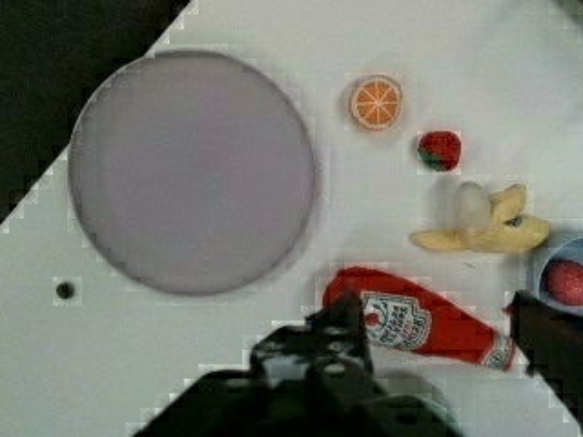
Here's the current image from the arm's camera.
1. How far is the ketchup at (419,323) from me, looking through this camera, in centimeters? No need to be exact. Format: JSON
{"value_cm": 54}
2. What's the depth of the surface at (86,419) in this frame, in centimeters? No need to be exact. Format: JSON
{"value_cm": 60}
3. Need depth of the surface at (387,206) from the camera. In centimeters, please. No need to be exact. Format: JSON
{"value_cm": 58}
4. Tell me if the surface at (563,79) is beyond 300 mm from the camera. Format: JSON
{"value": true}
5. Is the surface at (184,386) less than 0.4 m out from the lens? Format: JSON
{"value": false}
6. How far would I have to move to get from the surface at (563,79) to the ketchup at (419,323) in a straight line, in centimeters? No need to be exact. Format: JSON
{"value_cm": 30}
